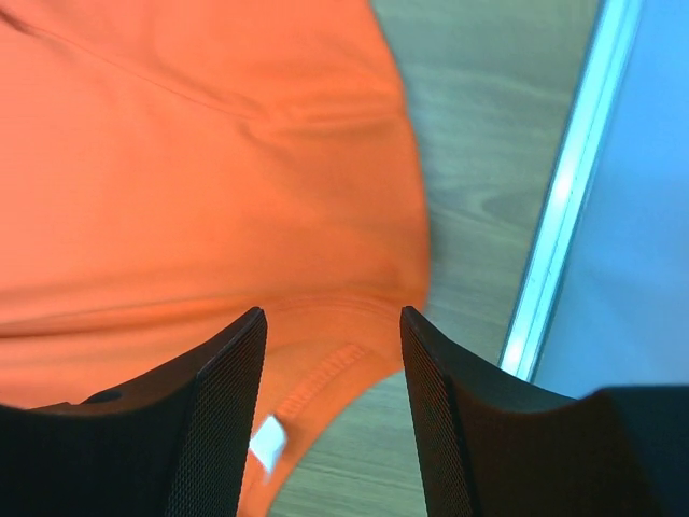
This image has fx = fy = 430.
**Question:** What's the depth to the orange fabric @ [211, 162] in millimetres? A rough figure will do.
**Answer:** 221 mm

**Question:** What is the lateral distance, with direction, from the gripper tips to the orange fabric in millimetres? A rough figure will do.
**Answer:** left 65 mm

